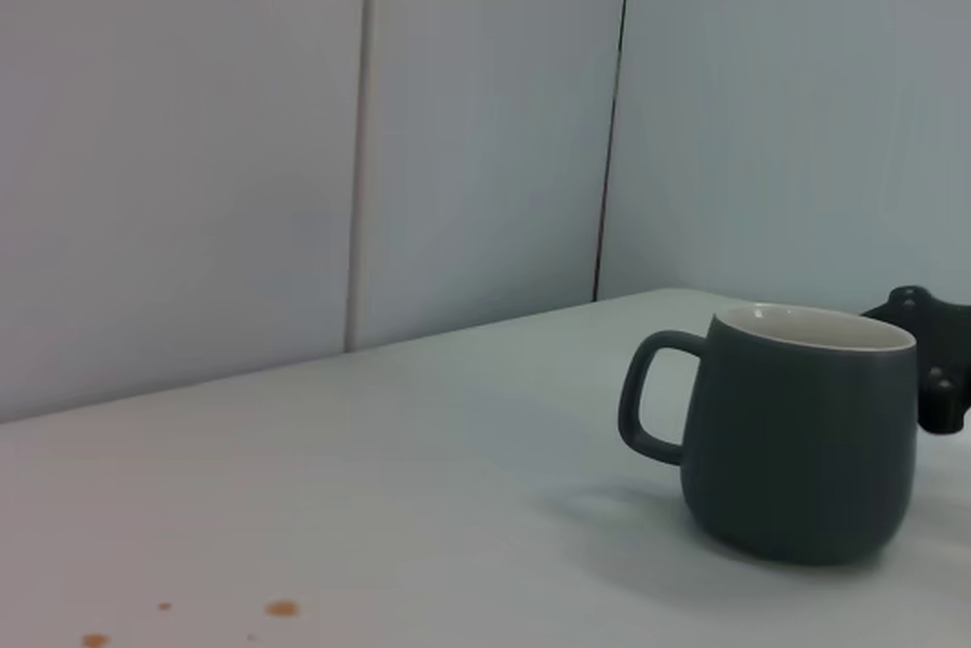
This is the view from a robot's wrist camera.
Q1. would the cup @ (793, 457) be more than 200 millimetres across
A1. No

